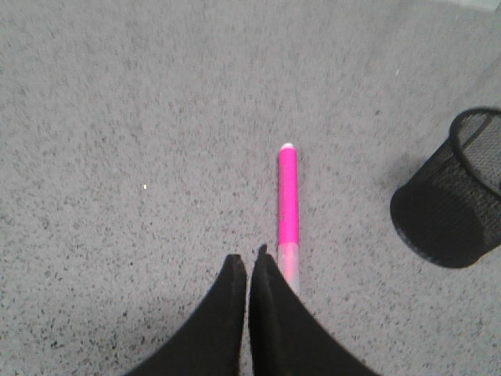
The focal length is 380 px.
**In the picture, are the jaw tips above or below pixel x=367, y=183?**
Below.

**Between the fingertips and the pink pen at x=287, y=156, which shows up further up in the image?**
The pink pen at x=287, y=156.

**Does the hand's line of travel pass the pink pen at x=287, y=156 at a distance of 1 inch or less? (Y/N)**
N.

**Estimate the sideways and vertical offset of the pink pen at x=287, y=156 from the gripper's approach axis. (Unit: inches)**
Right by 1.4 inches and down by 1.2 inches.

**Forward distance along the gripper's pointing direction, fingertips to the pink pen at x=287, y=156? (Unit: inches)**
About 8.4 inches.

